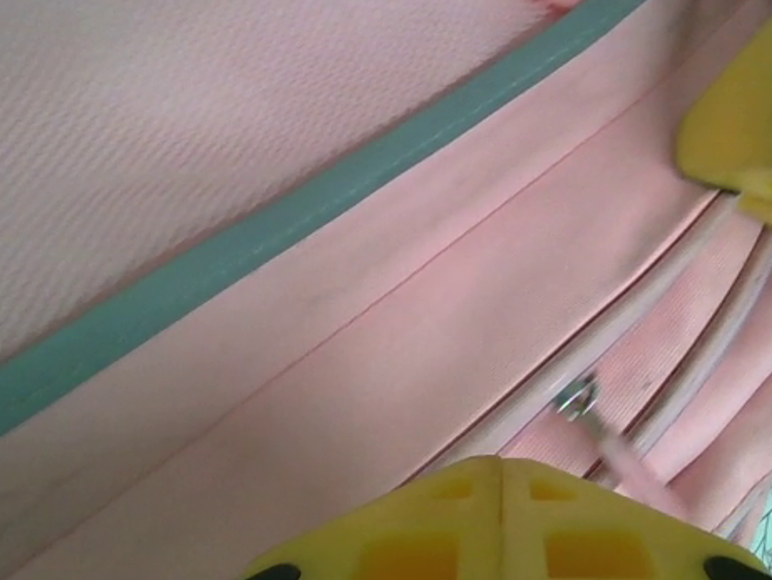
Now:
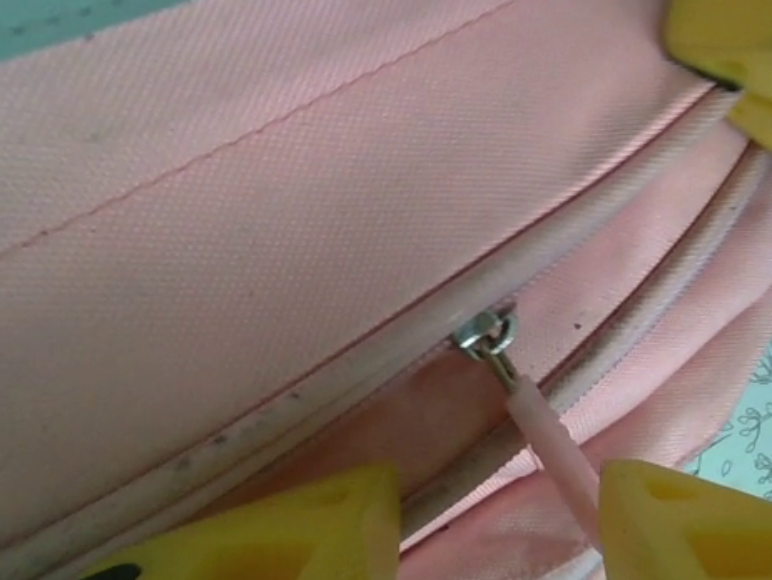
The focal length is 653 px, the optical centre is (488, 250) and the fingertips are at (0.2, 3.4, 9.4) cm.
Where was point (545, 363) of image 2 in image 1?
[625, 415]
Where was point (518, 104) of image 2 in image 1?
[577, 231]
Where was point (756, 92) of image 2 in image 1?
[751, 194]
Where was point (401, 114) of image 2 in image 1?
[497, 252]
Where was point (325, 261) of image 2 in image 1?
[460, 360]
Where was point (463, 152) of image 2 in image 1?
[543, 272]
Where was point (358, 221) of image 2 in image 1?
[479, 330]
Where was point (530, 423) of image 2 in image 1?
[615, 465]
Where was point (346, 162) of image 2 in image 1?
[466, 291]
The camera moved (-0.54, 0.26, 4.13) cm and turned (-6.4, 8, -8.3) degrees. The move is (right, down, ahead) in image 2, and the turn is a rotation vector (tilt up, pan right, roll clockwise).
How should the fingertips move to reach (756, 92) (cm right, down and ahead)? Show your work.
In image 1: (751, 194)
Lens distortion: small
Corrected for the turn = (751, 194) rotated by (6.4, -8, 8.3) degrees = (663, 155)
Parallax in x = 663 - 756 = -93 px
Pixels from centre = 663 - 488 = 175 px
Depth = (focal length * move right - pixels from centre * move ahead) / parallax = (653 * (-0.54) - 175 * 4.13) / (-93) = (-352.62 - 722.75) / (-93) = -1075.37 / (-93) = 11.6 cm
Right of the camera = (x - centre x) * depth / focal length = (756 - 488) * 11.6 / 653 = 4.8 cm
Down from the camera = (y - centre y) * depth / focal length = (92 - 250) * 11.6 / 653 = -2.8 cm
From the fingertips = (right, down, depth) - fingertips = (4.8, -2.8, 11.6) - (0.2, 3.4, 9.4) = (4.6, -6.2, 2.2) cm
Between the fingers? no
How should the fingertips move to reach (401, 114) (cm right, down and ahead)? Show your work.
In image 1: (497, 252)
Lens distortion: small
Corrected for the turn = (497, 252) rotated by (6.4, -8, 8.3) degrees = (410, 173)
Parallax in y = 173 - 114 = 59 px
Pixels from centre = 173 - 250 = -77 px
Depth = (focal length * move down - pixels from centre * move ahead) / parallax = (653 * 0.26 - (-77) * 4.13) / 59 = (169.78 - (-318.01)) / 59 = 487.79 / 59 = 8.3 cm
Right of the camera = (x - centre x) * depth / focal length = (401 - 488) * 8.3 / 653 = -1.1 cm
Down from the camera = (y - centre y) * depth / focal length = (114 - 250) * 8.3 / 653 = -1.7 cm
From the fingertips = (right, down, depth) - fingertips = (-1.1, -1.7, 8.3) - (0.2, 3.4, 9.4) = (-1.3, -5.1, -1.1) cm
Between the fingers? no
